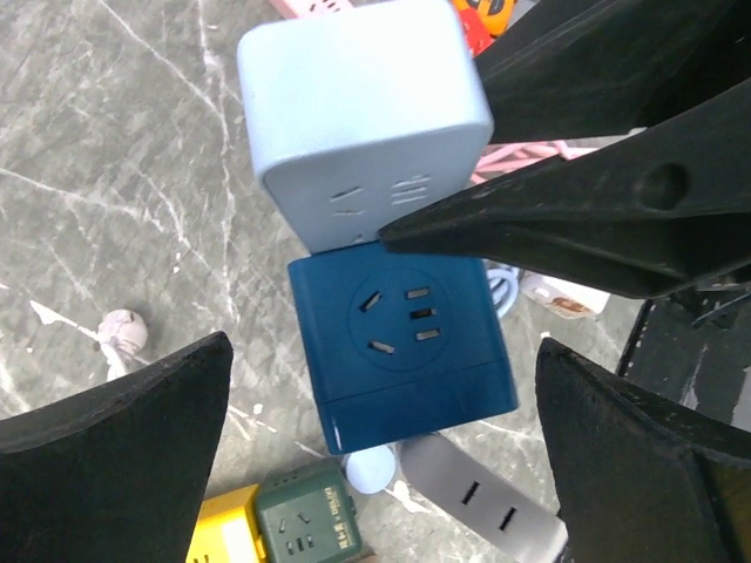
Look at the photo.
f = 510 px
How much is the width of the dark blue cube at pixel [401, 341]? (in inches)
roughly 2.2 in
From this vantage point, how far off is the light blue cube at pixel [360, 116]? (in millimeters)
roughly 83 mm
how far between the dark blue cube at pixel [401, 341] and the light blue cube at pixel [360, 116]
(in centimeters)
roughly 7.8 cm
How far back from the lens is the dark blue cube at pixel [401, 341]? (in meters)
roughly 0.147 m
